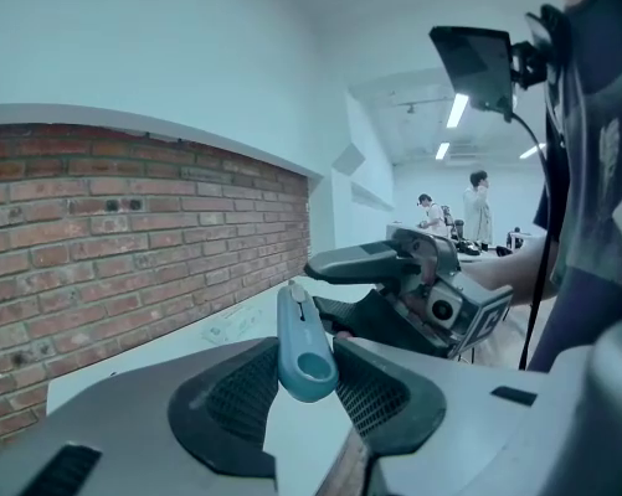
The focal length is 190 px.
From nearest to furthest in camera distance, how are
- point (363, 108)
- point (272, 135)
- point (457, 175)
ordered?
1. point (272, 135)
2. point (363, 108)
3. point (457, 175)

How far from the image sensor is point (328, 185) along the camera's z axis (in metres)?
1.228

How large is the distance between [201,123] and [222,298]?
2.135ft

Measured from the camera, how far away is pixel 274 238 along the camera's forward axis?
100.0 centimetres

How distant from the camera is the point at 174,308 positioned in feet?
1.735

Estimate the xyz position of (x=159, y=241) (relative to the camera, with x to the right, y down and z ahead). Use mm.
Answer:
(-481, -23, 492)

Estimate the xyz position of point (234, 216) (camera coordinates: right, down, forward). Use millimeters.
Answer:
(-331, -138, 761)

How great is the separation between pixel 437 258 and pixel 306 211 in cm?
117.5

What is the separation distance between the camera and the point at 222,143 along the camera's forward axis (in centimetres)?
58.6

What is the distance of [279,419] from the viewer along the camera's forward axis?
0.822 feet

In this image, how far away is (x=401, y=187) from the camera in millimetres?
4955

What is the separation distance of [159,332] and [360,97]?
75.72 inches

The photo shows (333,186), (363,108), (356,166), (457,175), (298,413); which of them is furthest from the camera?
(457,175)

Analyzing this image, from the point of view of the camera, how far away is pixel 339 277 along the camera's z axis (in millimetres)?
139

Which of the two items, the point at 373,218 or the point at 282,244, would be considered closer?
the point at 282,244

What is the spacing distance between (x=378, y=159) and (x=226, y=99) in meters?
3.139

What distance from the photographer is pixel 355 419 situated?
81 mm

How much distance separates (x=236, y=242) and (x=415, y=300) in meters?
0.747

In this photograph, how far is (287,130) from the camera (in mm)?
858

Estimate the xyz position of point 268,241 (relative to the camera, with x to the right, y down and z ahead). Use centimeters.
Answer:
(-22.0, -3.6, 95.7)

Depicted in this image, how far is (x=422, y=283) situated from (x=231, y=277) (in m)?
0.745

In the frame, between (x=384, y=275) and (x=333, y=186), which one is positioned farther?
(x=333, y=186)

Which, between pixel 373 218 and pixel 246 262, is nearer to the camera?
pixel 246 262
